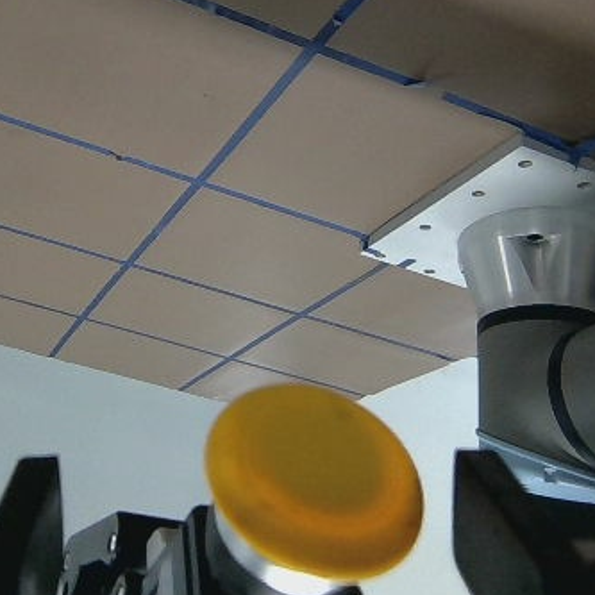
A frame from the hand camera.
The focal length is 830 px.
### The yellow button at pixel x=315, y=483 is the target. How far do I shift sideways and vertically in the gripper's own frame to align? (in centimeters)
right: 2.0 cm / down: 2.5 cm

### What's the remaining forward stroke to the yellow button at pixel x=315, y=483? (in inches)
2.2 in

